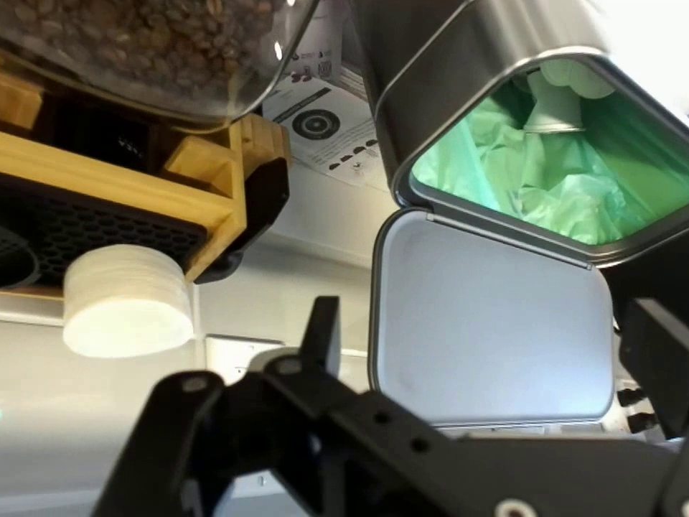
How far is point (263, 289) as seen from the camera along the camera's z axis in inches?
18.13

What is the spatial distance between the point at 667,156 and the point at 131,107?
0.343 meters

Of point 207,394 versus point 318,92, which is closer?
point 207,394

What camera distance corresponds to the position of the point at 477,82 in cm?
21.8

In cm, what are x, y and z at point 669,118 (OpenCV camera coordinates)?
(15.5, -6.7, 24.2)

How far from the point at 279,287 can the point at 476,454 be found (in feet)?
1.312

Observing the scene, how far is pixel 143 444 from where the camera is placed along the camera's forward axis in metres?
0.093

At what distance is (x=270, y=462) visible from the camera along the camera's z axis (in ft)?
0.386

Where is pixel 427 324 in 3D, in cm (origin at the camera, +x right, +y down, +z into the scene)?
(4.3, 3.4, 26.9)

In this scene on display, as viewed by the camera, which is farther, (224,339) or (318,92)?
(318,92)

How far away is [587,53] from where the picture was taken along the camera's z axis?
20.5 centimetres

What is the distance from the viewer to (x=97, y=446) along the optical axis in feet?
1.076

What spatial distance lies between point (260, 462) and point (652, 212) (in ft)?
1.175

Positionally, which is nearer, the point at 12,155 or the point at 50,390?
the point at 12,155

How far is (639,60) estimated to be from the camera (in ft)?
0.822

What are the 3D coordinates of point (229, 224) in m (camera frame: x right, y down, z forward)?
(-0.064, -0.019, 0.300)

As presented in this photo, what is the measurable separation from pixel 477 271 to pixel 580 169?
167 mm

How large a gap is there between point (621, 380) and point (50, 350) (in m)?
0.753

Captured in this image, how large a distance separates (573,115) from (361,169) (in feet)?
0.811

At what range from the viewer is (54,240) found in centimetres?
28.8

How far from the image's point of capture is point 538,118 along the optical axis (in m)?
0.382

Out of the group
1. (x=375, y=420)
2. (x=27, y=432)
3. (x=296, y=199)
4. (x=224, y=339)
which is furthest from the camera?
(x=296, y=199)

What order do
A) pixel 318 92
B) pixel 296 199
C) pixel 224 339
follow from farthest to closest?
pixel 296 199, pixel 318 92, pixel 224 339
